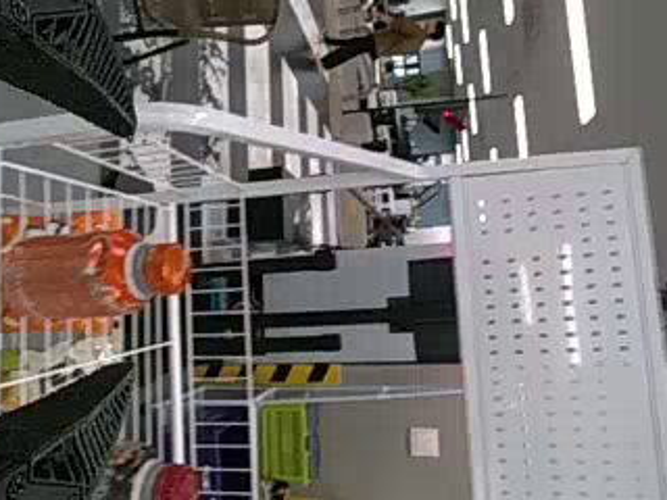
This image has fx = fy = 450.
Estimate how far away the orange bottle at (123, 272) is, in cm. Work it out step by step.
Actual size ~ 13.6 cm
Endpoints: (4, 281), (191, 267)
Size in pixels = sqrt((191 - 4)**2 + (281 - 267)**2) = 188 px
Depth = focal length * actual size / size in pixels = 450 * 13.6 / 188 = 32.6 cm
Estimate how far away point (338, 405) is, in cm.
212.6
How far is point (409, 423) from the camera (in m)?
2.036
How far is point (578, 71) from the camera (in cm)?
381.0
